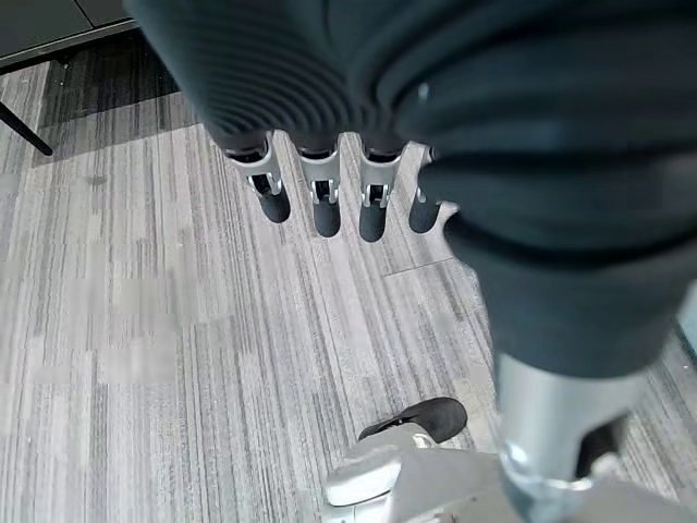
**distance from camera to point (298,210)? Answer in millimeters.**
706mm.

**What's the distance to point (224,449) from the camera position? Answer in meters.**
0.572m.

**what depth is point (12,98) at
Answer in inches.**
35.4in.

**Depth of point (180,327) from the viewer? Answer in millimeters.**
646mm.

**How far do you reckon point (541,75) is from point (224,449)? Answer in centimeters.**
65.9cm.

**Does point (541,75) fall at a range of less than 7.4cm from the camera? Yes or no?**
Yes.

